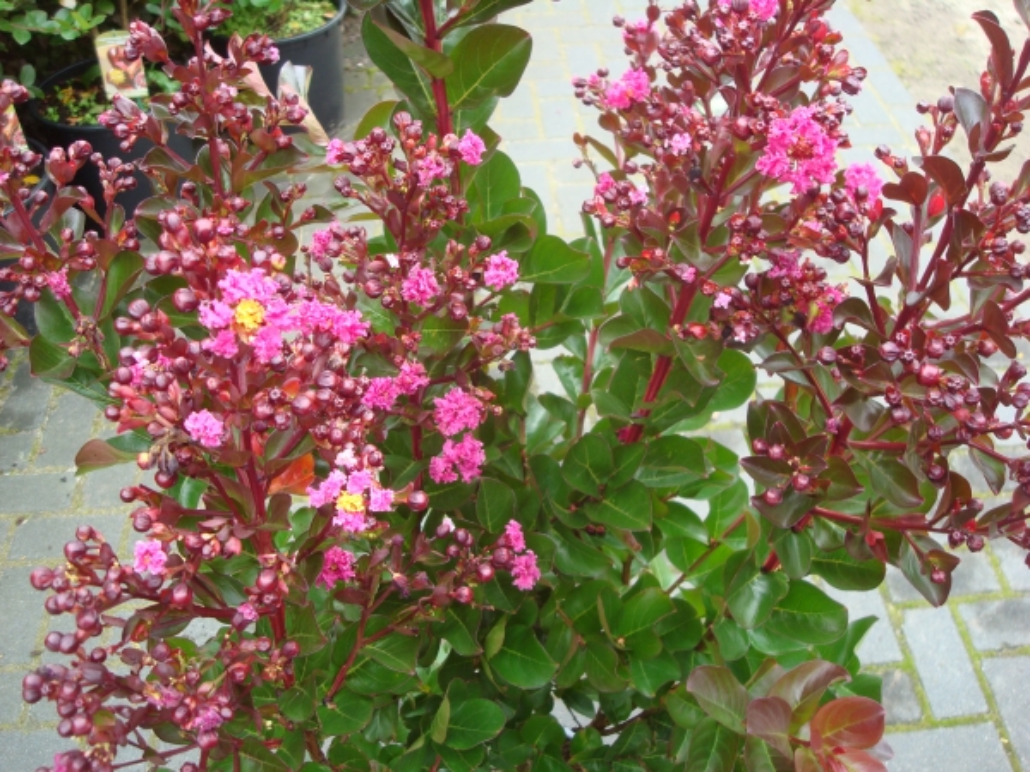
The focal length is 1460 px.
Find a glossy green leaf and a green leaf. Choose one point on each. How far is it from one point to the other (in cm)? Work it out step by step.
Glossy green leaf: at (488, 64), depth ≈ 87.0 cm
Green leaf: at (399, 69), depth ≈ 87.7 cm
Offset across the image ≈ 5.4 cm
Depth offset = 87.7 - 87.0 = 0.7 cm
Straight-line distance = √(offset across the image² + depth offset²) = √(5.4² + 0.7²) = 5.4 cm
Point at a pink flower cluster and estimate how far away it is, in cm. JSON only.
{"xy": [799, 151], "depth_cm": 83.7}
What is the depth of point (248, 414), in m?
0.785
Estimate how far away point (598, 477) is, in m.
0.949
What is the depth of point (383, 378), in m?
0.859
